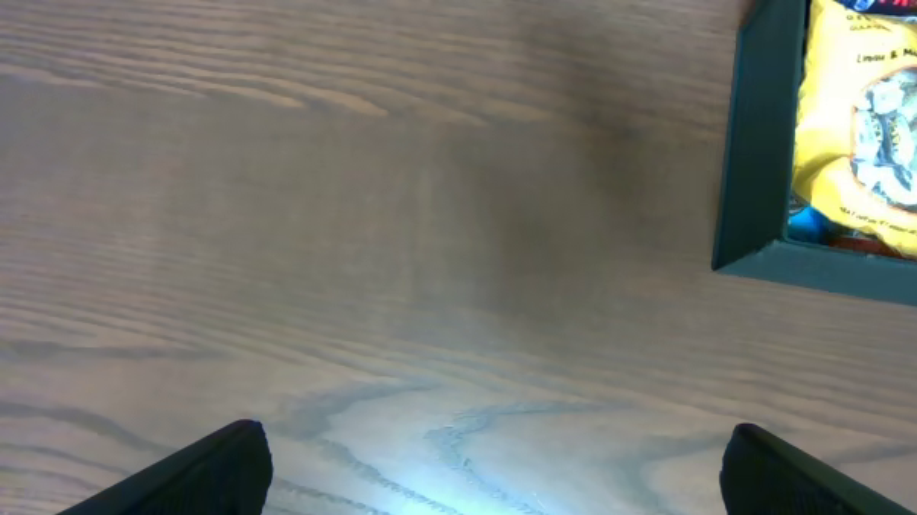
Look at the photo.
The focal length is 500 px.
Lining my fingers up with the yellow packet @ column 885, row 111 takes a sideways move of 21.2 centimeters right.
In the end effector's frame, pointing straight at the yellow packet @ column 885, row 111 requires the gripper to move up.
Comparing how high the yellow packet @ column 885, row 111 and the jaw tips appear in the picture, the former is higher.
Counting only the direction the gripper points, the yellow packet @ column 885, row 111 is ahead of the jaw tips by 20.4 centimeters.
